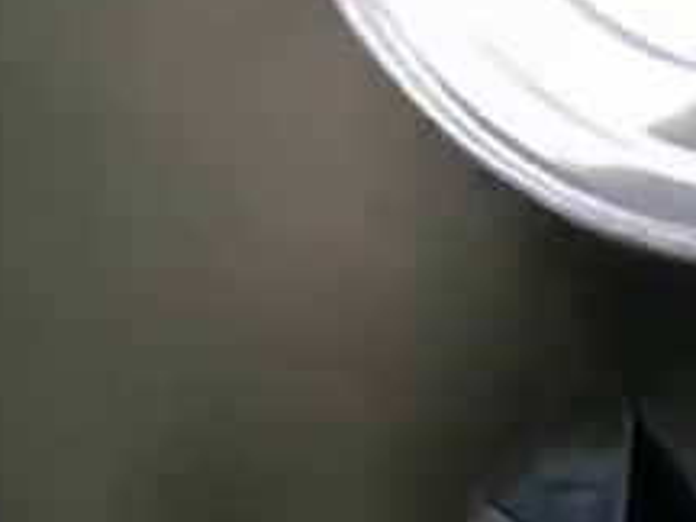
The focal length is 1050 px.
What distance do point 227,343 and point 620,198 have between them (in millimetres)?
47

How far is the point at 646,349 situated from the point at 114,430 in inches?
2.40

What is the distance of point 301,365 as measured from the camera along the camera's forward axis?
4.78 inches

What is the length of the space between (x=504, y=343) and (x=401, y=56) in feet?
0.110

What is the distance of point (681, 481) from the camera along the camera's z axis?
0.249ft

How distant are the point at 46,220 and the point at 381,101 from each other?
0.041 meters

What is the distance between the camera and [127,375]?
126 millimetres

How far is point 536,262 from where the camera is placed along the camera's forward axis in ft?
0.380

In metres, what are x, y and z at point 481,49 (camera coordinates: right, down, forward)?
(0.015, -0.023, 0.115)

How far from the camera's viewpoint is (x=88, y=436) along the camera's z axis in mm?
127

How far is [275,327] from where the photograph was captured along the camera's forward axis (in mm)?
122

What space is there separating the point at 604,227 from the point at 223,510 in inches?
2.10

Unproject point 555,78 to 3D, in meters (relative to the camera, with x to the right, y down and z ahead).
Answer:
(0.023, -0.020, 0.114)

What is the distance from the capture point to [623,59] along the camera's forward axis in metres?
0.112

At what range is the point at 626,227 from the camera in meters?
0.111

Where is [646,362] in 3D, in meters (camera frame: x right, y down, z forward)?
(0.033, 0.011, 0.113)

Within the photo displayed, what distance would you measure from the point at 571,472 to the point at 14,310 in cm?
7.6

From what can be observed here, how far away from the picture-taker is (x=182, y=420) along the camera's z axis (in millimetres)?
124
